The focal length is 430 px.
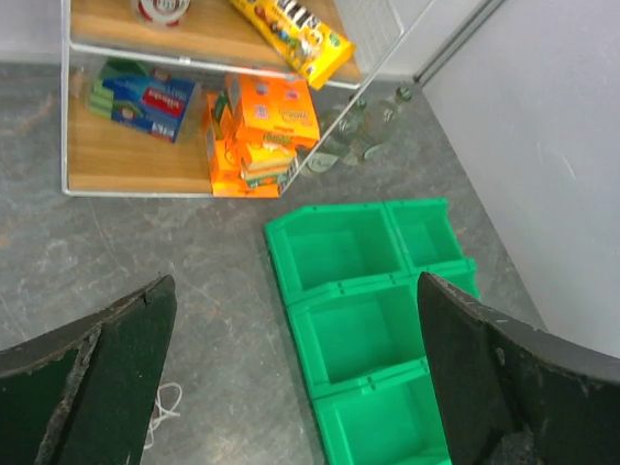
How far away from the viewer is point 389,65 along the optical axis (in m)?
0.965

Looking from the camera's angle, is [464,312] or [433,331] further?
[433,331]

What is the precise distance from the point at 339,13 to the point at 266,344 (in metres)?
0.425

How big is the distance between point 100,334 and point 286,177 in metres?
0.549

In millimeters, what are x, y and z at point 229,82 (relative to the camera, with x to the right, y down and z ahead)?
(-109, -201, 575)

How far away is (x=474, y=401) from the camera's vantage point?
10.3 cm

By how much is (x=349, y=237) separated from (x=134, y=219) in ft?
1.074

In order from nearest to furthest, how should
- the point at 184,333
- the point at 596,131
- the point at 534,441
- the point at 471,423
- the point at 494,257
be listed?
1. the point at 534,441
2. the point at 471,423
3. the point at 184,333
4. the point at 596,131
5. the point at 494,257

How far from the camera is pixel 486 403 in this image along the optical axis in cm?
9.6

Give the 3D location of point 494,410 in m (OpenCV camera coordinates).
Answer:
(0.039, 0.038, 0.092)

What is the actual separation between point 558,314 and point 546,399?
914 mm

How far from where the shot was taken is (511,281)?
850 millimetres

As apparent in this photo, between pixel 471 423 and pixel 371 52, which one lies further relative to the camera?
pixel 371 52

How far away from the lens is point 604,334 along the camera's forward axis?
0.795 m

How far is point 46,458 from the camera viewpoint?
73mm

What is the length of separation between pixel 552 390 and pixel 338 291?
0.487m

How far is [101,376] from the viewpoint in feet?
0.305

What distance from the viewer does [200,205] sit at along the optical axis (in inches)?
24.00

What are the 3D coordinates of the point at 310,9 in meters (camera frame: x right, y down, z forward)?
(0.000, -0.259, 0.494)

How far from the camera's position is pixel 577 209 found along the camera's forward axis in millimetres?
800

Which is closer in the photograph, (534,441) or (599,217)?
(534,441)

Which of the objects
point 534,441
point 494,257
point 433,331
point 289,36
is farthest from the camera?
point 494,257

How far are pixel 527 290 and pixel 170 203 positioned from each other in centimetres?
69.8
